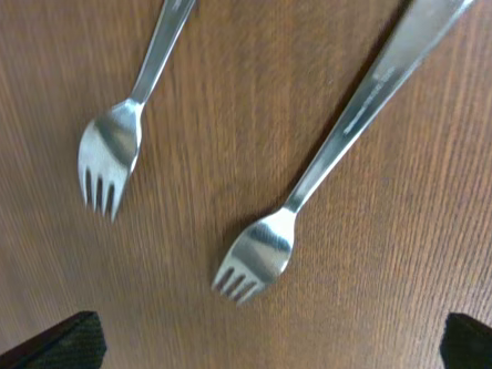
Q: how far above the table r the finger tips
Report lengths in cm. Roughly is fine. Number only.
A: 9
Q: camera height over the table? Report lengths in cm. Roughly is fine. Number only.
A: 16
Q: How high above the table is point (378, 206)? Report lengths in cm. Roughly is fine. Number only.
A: 0
